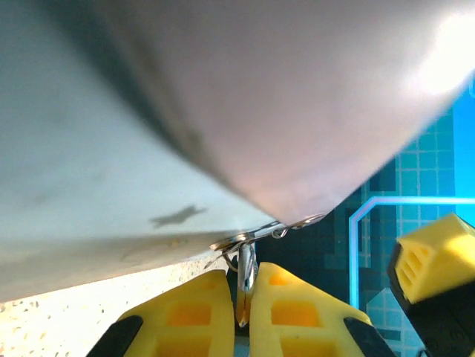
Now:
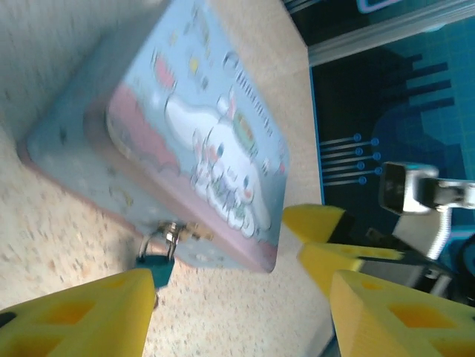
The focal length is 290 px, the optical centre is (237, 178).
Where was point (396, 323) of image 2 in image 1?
on the gripper
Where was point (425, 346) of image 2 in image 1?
on the gripper
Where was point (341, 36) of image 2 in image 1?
out of view
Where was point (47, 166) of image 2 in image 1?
out of view
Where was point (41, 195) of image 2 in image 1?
out of view
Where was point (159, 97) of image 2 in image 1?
out of view
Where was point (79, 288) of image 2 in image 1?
on the gripper
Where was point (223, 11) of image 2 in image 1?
out of view
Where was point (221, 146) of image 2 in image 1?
out of view
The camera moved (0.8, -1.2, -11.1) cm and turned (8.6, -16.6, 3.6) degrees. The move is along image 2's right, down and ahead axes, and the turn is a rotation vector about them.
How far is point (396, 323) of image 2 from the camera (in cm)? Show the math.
Same point in image 1: it moves with the camera, so can't triangulate
Depth by eye ≈ 6.0 cm
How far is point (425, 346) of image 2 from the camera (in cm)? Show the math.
Same point in image 1: it moves with the camera, so can't triangulate
Depth by eye ≈ 5.4 cm
